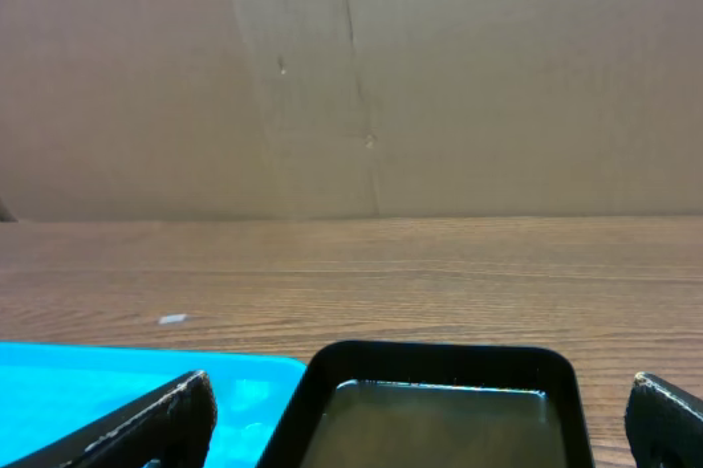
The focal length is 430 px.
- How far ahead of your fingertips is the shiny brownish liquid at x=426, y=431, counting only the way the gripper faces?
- Roughly 146 mm ahead of the tips.
